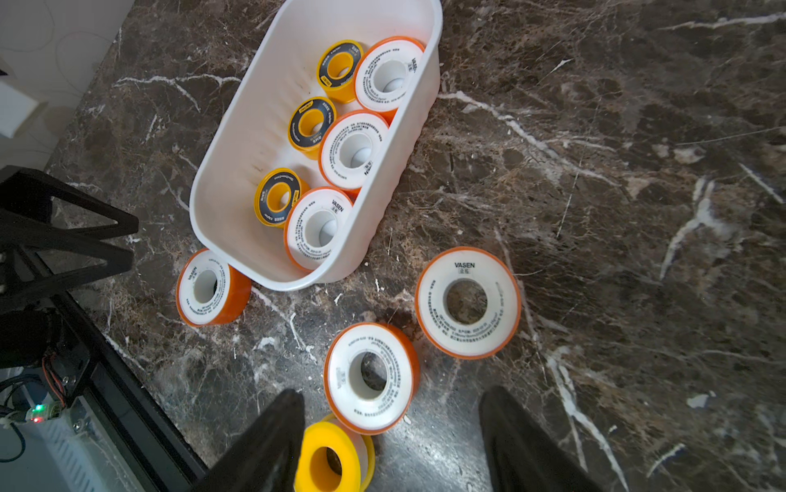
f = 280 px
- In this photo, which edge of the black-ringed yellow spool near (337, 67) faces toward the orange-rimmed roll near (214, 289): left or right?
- left
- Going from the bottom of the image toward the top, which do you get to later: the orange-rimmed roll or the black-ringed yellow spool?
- the black-ringed yellow spool
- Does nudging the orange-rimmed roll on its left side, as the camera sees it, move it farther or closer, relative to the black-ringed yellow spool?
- closer
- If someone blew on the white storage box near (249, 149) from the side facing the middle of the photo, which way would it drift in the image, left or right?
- left
